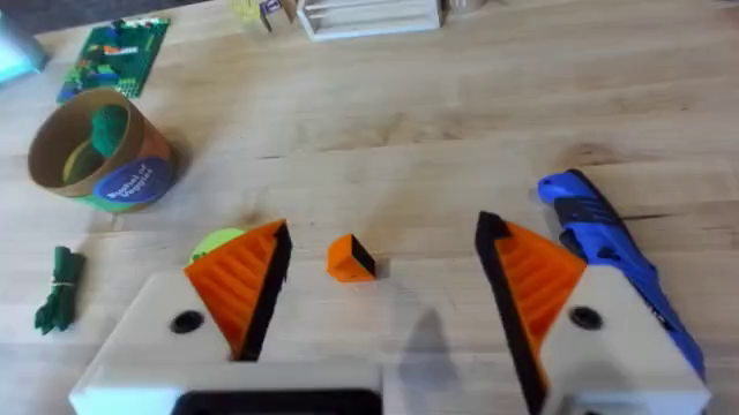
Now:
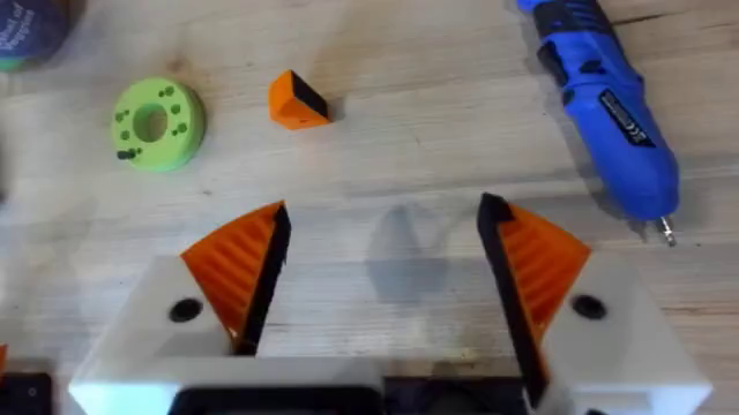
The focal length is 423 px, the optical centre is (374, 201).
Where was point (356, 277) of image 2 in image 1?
out of view
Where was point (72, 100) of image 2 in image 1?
[158, 240]
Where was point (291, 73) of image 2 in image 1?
[351, 236]
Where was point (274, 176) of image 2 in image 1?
[320, 324]
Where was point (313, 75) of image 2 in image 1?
[365, 238]
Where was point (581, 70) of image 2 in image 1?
[598, 255]
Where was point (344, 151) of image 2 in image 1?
[386, 306]
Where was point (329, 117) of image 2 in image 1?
[376, 274]
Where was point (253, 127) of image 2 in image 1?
[308, 277]
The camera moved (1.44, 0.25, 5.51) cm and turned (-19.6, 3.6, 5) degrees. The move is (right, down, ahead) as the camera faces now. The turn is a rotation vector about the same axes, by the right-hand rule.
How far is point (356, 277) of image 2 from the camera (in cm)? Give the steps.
In image 1: out of view, so can't triangulate
Estimated depth ≈ 37.5 cm
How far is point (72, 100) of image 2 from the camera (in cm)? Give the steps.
In image 1: (158, 240)
Lens distortion: small
Corrected for the turn = (158, 240) rotated by (19.6, -3.6, -5) degrees = (116, 113)
Shift in x = 116 − 72 = 44 px
Pixels from centre = 116 − 374 = -258 px
Depth = (focal length × move right − pixels from centre × move ahead) / shift = (423 × 1.44 − (-258) × 5.51) / 44 = (609.12 − (-1421.58)) / 44 = 2030.7 / 44 = 46.2 cm
